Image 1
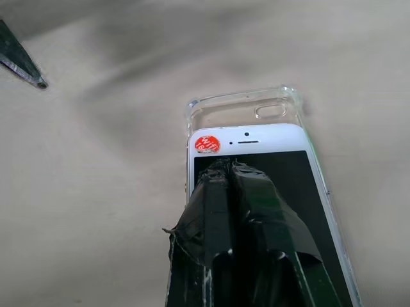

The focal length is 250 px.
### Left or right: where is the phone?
right

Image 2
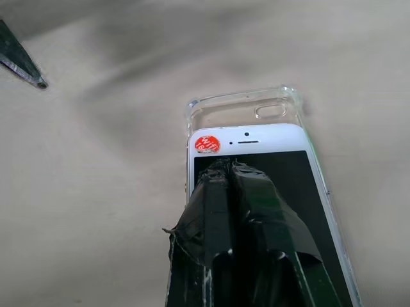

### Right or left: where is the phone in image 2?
right

